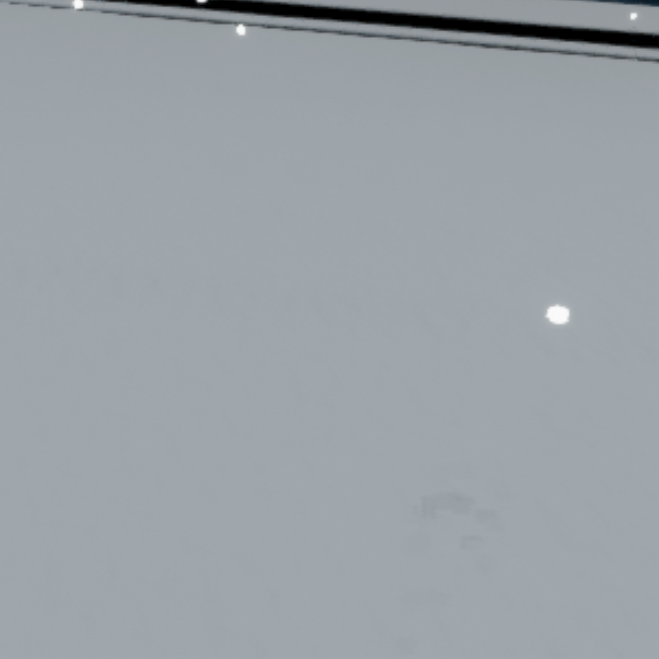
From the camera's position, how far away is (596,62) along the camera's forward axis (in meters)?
8.70

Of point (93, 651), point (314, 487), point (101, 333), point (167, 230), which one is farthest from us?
point (167, 230)

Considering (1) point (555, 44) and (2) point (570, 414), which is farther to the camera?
(1) point (555, 44)

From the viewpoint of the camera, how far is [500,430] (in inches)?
135

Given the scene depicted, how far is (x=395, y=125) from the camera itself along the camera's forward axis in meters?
6.70

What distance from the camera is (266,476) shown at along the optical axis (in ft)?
10.4

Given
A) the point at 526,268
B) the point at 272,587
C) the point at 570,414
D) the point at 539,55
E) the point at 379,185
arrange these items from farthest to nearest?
the point at 539,55
the point at 379,185
the point at 526,268
the point at 570,414
the point at 272,587

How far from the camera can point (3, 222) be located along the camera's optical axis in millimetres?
5005

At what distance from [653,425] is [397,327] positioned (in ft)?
4.79

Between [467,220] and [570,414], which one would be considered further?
[467,220]

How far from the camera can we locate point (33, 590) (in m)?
2.76

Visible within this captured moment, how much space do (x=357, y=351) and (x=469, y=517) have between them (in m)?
1.21

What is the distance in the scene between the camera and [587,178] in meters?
5.81

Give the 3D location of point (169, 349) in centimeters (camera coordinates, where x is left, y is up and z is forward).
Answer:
(86, -10, 391)

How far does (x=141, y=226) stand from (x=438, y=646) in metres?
3.50

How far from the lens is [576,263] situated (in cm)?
469

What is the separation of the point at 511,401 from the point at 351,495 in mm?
1029

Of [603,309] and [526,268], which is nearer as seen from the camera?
[603,309]

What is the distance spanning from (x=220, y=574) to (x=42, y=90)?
20.1 ft

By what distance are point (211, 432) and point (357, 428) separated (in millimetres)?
702

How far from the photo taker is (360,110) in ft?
23.0

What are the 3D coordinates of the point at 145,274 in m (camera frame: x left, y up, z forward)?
(1.15, 0.36, 4.49)

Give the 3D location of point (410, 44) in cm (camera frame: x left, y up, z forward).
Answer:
(-110, 382, 911)
